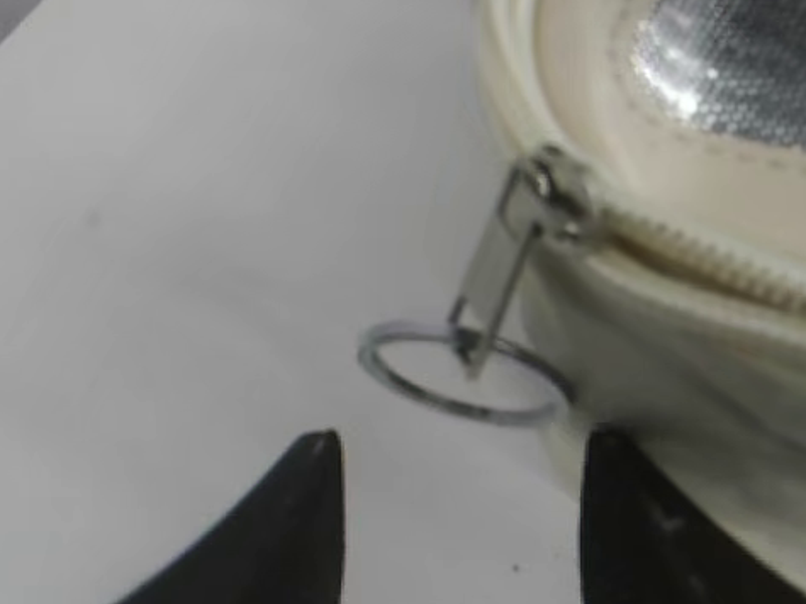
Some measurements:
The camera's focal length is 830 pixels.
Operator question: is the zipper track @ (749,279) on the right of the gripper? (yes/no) yes
